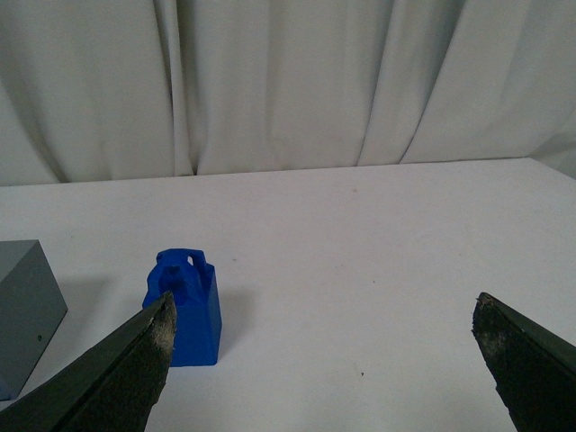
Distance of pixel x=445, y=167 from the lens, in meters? 0.672 meters.
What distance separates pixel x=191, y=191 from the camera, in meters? That's 0.579 meters.
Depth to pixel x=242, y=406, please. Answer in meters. About 0.263 meters.
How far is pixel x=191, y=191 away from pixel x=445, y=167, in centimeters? That's roughly 46.6 centimeters.
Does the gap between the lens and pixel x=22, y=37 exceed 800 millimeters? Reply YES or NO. NO.
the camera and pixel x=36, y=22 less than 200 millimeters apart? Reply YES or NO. NO.
